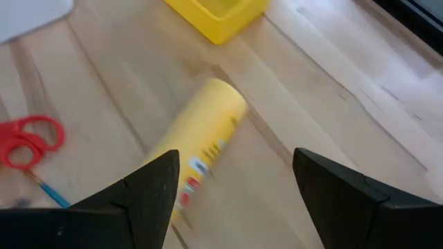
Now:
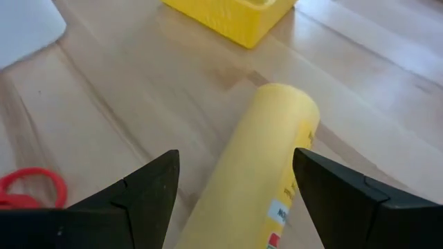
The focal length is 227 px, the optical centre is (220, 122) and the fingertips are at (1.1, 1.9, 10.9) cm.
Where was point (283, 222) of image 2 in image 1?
[202, 173]
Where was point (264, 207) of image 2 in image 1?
[186, 159]
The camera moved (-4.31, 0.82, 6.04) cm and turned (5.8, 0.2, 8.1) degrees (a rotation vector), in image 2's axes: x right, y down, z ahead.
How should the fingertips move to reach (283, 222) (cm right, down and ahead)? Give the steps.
Same point in image 1: (202, 173)
Lens distortion: small
Without the rotation = (202, 173) rotated by (-5.8, -0.2, -8.1) degrees = (210, 200)
Disparity in x = 210 − 283 = -73 px
Pixels from centre = 210 − 220 = -10 px
Depth = (focal length × move right − pixels from centre × move ahead) / disparity = (227 × (-4.31) − (-10) × 6.04) / (-73) = (-978.37 − (-60.4)) / (-73) = -917.97 / (-73) = 12.6 cm
Right of the camera = (x − centre x) × depth / focal length = (283 − 220) × 12.6 / 227 = 3.5 cm
Down from the camera = (y − centre y) × depth / focal length = (222 − 122) × 12.6 / 227 = 5.6 cm
From the fingertips = (right, down, depth) − fingertips = (3.5, 5.6, 12.6) − (1.1, 1.9, 10.9) = (2.4, 3.7, 1.7) cm
Would the fingertips close on that exact spot? no
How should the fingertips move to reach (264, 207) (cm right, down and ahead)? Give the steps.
Same point in image 1: (186, 159)
Lens distortion: small
Without the rotation = (186, 159) rotated by (-5.8, -0.2, -8.1) degrees = (192, 188)
Disparity in x = 192 − 264 = -72 px
Pixels from centre = 192 − 220 = -28 px
Depth = (focal length × move right − pixels from centre × move ahead) / disparity = (227 × (-4.31) − (-28) × 6.04) / (-72) = (-978.37 − (-169.12)) / (-72) = -809.25 / (-72) = 11.2 cm
Right of the camera = (x − centre x) × depth / focal length = (264 − 220) × 11.2 / 227 = 2.2 cm
Down from the camera = (y − centre y) × depth / focal length = (207 − 122) × 11.2 / 227 = 4.2 cm
From the fingertips = (right, down, depth) − fingertips = (2.2, 4.2, 11.2) − (1.1, 1.9, 10.9) = (1.1, 2.3, 0.3) cm
Would the fingertips close on that exact spot? no
